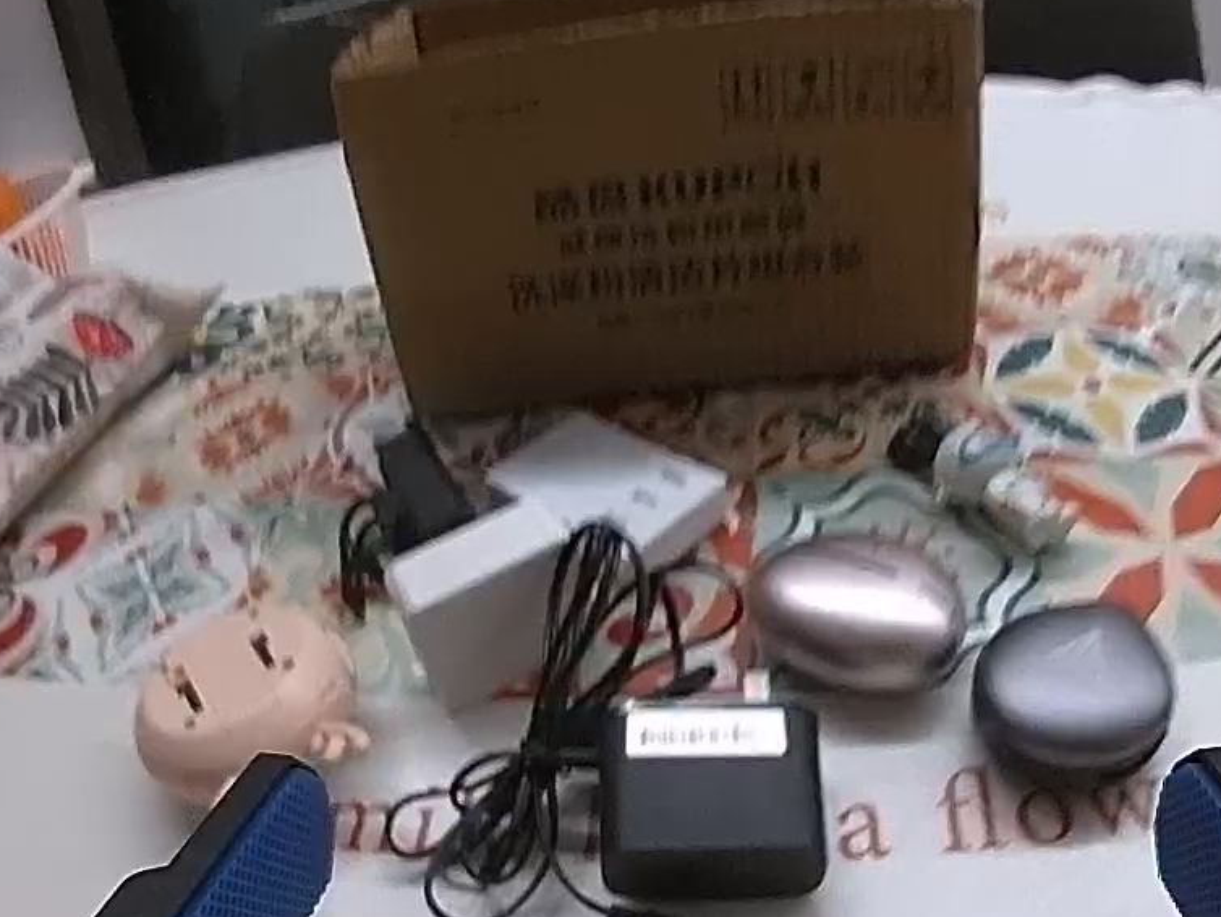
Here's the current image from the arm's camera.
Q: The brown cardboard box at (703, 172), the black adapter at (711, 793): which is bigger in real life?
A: The brown cardboard box
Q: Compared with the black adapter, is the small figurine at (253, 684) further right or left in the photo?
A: Left
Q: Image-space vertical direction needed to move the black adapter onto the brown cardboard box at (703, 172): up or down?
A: Up
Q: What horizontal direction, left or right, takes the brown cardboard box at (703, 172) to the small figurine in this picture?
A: Left
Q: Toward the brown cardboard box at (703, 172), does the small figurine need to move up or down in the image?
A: Up
